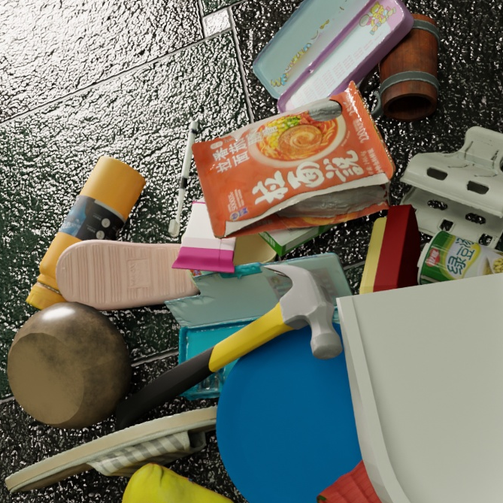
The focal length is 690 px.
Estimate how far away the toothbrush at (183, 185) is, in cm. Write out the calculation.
Opposite edges: (195, 118), (172, 238)
True span across the line of sight ≈ 17.4 cm
Apparent span = √((195 − 172)² + (238 − 118)²) = 122 px
Depth = focal length × true span / apparent span = 690 × 17.4 / 122 = 98.4 cm
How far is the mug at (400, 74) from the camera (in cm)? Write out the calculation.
Opposite edges: (416, 14), (402, 120)
True span across the line of sight ≈ 13.9 cm
Apparent span = √((416 − 402)² + (120 − 14)²) = 107 px
Depth = focal length × true span / apparent span = 690 × 13.9 / 107 = 89.6 cm
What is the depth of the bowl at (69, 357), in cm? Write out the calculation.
Opposite edges: (68, 302), (68, 428)
True span across the line of sight ≈ 15.8 cm
Apparent span = 428 − 302 = 126 px
Depth = focal length × true span / apparent span = 690 × 15.8 / 126 = 86.5 cm
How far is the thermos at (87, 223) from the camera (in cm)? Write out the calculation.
Opposite edges: (123, 162), (40, 310)
True span across the line of sight ≈ 24.2 cm
Apparent span = √((123 − 40)² + (310 − 162)²) = 170 px
Depth = focal length × true span / apparent span = 690 × 24.2 / 170 = 98.2 cm
